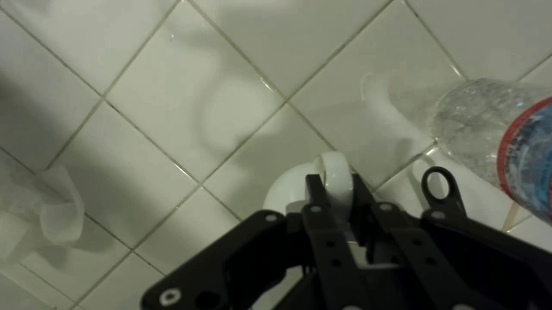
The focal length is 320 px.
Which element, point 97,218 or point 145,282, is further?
point 145,282

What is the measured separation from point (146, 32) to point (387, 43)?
0.616 feet

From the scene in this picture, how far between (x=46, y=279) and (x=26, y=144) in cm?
16.6

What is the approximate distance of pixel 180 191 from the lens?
302 mm

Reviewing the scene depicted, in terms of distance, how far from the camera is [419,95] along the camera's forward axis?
0.825 feet

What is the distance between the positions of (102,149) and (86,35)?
99 mm

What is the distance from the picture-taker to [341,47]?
0.799 feet

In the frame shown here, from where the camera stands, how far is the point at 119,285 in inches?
13.87

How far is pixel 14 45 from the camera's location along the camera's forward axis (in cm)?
26.3

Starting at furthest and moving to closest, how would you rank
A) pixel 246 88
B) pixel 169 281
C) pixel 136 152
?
pixel 136 152 → pixel 246 88 → pixel 169 281

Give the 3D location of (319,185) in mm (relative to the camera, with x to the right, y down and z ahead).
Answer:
(20, 14, 153)

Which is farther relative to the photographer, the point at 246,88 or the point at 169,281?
the point at 246,88

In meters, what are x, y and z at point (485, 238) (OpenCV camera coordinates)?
(0.069, 0.027, 0.106)

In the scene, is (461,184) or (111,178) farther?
(111,178)

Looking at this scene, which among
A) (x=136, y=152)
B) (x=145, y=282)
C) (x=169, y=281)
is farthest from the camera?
(x=145, y=282)

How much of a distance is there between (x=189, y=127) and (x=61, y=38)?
12.4cm

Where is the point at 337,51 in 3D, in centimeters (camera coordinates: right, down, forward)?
(4.6, -8.2, 24.5)

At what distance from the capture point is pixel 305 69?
0.252m

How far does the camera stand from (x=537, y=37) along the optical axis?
0.751 ft

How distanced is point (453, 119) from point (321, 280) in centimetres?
19.3

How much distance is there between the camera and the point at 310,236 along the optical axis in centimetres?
10.2

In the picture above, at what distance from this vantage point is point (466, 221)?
117 millimetres

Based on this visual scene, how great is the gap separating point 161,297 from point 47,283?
37.7cm
